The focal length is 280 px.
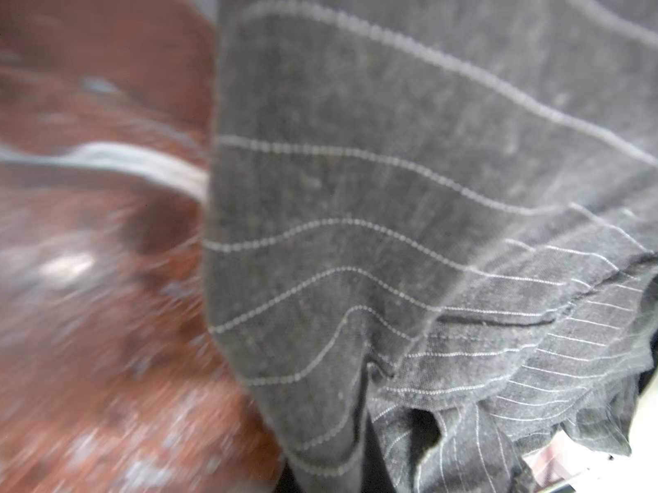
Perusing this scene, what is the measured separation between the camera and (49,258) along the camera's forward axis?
66mm

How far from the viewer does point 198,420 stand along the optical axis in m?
0.10

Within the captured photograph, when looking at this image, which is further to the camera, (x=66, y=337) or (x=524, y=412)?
(x=524, y=412)

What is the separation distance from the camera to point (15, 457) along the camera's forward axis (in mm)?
79

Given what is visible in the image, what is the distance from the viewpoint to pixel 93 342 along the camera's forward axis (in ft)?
0.25

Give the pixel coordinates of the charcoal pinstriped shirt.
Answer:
[415,213]

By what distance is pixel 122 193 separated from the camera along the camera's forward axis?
0.07m

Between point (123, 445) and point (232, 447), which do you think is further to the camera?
point (232, 447)

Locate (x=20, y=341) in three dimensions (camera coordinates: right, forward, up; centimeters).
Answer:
(-7.4, 7.0, -2.1)

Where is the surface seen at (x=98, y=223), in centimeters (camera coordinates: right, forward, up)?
(-5.4, 6.7, 0.5)

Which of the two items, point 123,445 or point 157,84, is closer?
point 157,84

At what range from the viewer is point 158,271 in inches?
3.01

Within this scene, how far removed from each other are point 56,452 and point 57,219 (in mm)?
67

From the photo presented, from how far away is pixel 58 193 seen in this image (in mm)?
62

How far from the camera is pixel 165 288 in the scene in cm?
7.9

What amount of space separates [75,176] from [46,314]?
0.03 meters

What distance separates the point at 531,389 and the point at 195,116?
18.7 cm
